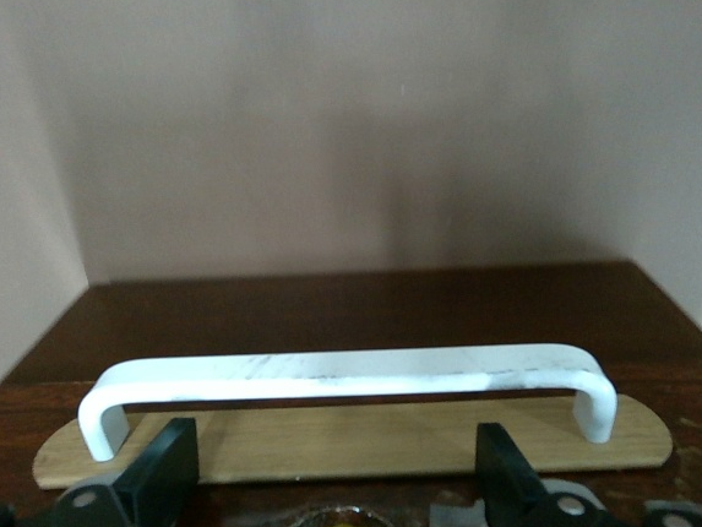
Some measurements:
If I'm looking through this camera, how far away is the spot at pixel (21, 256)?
298 millimeters

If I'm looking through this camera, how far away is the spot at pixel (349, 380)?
142 millimeters

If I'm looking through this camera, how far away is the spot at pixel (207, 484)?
157 millimeters

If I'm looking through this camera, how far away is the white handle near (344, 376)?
143 millimeters

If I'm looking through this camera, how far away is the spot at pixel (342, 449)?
162 millimeters

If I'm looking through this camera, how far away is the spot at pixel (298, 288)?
287 millimeters

